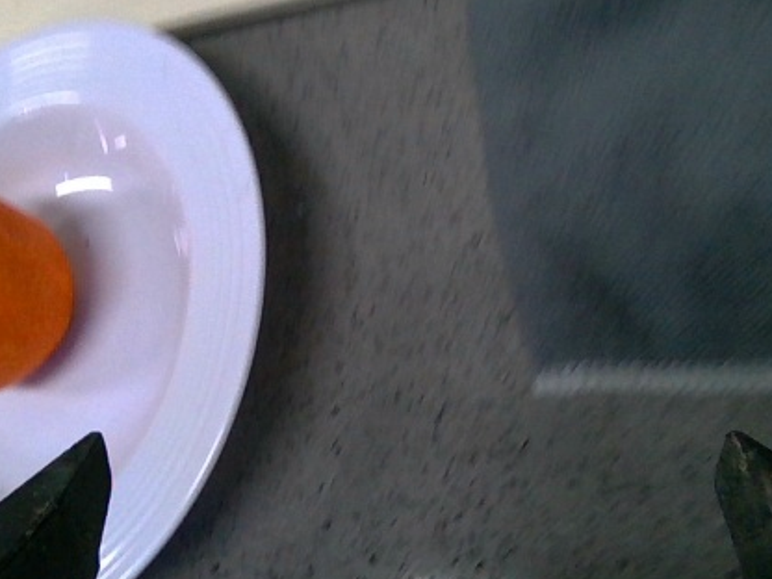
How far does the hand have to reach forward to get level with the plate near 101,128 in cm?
Looking down the gripper's axis, the fingertips are behind the plate near 101,128 by 18.8 cm.
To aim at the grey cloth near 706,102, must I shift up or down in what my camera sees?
In the camera picture, the jaws need to travel toward the grey cloth by going up.
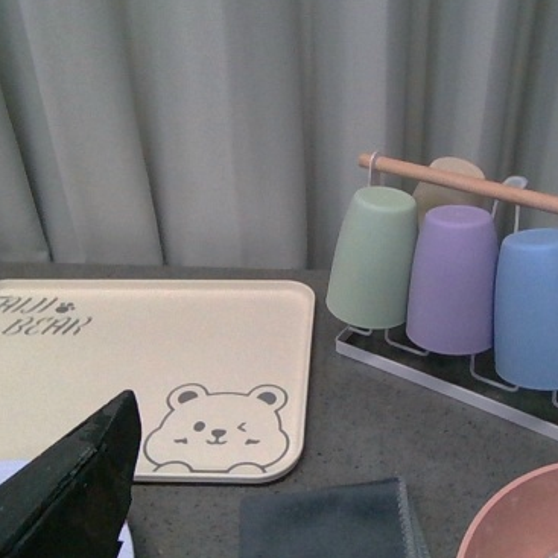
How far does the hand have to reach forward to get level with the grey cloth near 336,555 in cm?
Looking down the gripper's axis, the fingertips are behind the grey cloth by 16.4 cm.
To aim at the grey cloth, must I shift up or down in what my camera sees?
In the camera picture, the jaws need to travel toward the grey cloth by going down.
